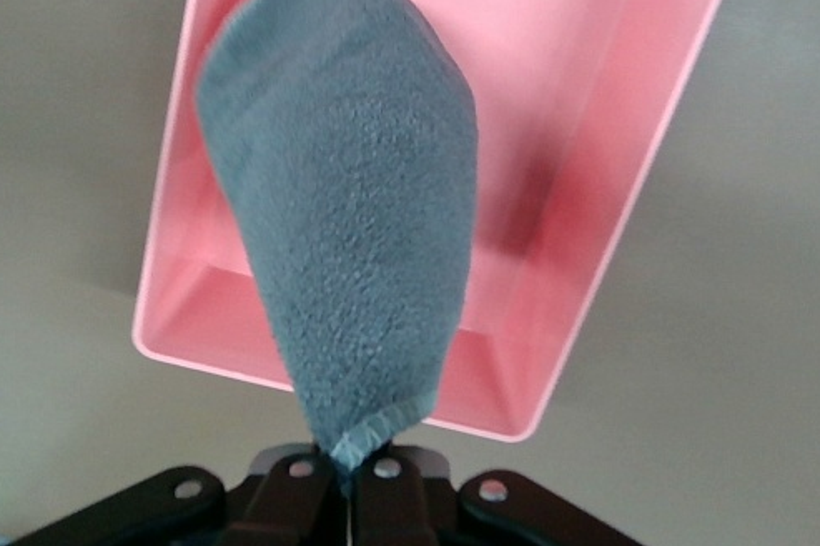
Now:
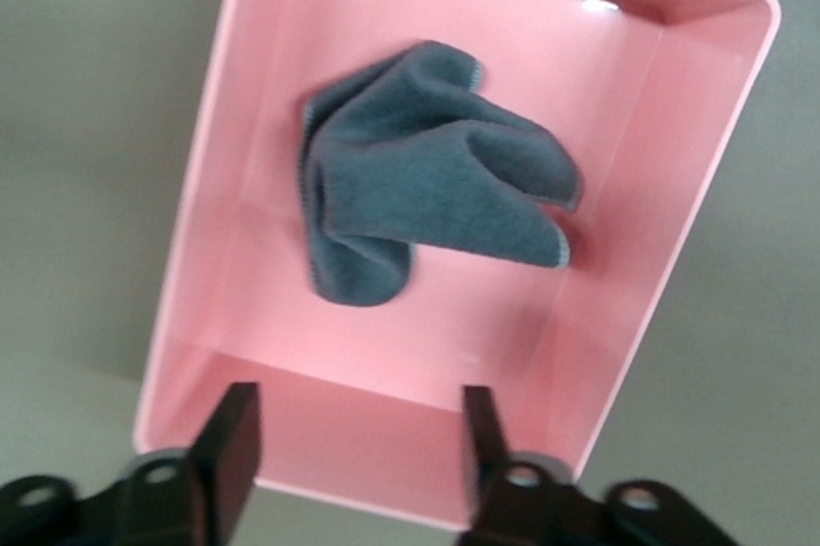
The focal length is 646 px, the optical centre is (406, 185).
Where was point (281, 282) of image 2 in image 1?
hidden
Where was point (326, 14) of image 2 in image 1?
out of view
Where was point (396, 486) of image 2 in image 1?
hidden
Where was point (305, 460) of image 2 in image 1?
hidden
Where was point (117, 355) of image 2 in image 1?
[117, 273]
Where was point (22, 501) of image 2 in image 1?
on the gripper
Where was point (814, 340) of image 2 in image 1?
[796, 255]
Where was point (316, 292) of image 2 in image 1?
hidden
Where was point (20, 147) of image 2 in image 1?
[14, 68]
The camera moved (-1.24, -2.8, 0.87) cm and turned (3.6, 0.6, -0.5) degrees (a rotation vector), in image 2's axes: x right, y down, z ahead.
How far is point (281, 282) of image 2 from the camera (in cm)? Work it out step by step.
Match in image 1: hidden, so can't triangulate
Depth by eye ~ 43.0 cm
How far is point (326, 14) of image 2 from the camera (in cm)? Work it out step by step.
Match in image 1: out of view, so can't triangulate
Depth by eye ~ 38.2 cm
